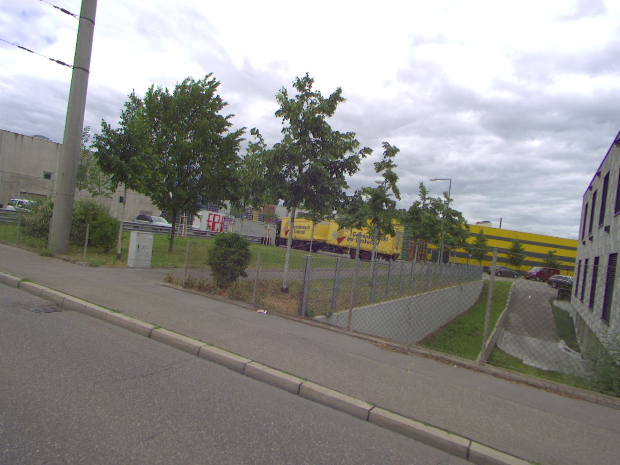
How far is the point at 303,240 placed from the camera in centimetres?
4548

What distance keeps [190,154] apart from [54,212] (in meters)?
6.44

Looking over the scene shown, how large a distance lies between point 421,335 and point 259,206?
9.16 m

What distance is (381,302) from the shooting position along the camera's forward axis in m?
10.8

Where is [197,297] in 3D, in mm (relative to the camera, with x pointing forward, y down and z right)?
(7661, 1276, -2279)

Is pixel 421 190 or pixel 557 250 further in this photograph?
pixel 557 250

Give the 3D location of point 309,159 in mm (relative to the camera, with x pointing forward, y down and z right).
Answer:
(9476, -1732, -27)

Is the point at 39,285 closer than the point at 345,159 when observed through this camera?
Yes

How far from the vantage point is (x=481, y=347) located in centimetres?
1545

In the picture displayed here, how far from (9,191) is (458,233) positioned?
130ft

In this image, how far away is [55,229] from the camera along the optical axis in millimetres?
12594

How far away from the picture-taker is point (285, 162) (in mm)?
8817

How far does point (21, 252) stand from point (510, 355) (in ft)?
66.5

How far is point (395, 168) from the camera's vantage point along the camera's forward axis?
585 inches

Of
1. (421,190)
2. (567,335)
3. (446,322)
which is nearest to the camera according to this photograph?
(446,322)

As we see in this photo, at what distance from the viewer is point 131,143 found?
40.6 feet

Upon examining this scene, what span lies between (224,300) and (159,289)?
1.60m

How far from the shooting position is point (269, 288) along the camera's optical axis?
10.4m

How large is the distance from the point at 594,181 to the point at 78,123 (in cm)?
2846

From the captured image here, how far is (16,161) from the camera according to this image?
35.7 metres

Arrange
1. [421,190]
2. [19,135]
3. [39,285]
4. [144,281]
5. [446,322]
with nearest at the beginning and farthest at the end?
[39,285] → [144,281] → [446,322] → [421,190] → [19,135]

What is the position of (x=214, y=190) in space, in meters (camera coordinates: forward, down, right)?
(19.05, -2.04, -4.77)

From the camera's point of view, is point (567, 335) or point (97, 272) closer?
point (97, 272)
